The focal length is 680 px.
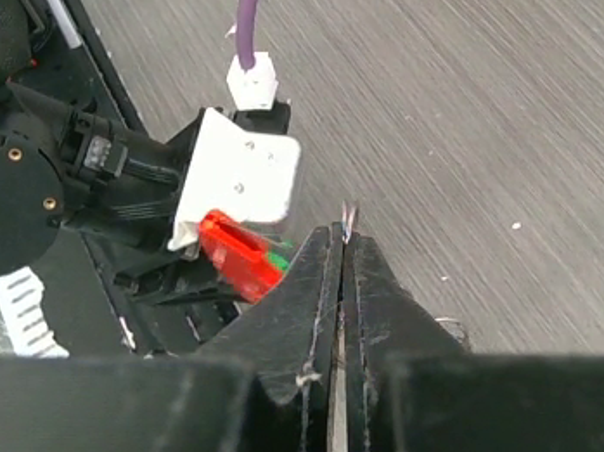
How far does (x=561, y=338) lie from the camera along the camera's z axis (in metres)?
0.419

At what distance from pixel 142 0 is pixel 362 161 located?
25.0cm

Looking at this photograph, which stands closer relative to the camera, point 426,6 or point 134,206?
point 134,206

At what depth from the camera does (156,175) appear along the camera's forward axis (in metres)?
0.324

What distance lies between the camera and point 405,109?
49.8 centimetres

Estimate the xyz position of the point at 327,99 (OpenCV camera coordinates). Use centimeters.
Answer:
(2.0, -9.7, 51.1)

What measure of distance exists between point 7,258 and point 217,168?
0.084 m

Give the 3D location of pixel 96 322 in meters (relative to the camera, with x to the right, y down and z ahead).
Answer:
(-0.135, 0.063, 0.465)

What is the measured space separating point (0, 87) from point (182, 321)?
0.231 m

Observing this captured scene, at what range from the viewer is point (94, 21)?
57.5cm

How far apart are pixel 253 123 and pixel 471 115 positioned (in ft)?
0.825

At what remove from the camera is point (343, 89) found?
1.683ft

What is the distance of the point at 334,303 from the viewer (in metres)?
0.104

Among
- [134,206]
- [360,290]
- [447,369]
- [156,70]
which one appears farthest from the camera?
[156,70]

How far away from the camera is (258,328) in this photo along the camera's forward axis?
91mm

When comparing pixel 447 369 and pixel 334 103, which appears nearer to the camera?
pixel 447 369

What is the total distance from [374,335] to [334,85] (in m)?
0.445

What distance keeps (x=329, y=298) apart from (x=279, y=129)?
19.3 centimetres

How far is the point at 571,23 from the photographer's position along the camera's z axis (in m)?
0.508

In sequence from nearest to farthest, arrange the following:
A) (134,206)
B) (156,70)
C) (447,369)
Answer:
(447,369) < (134,206) < (156,70)

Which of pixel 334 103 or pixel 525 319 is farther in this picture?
pixel 334 103

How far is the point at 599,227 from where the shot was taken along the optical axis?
0.442 m

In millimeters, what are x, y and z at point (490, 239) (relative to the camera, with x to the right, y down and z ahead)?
(127, 9, 449)
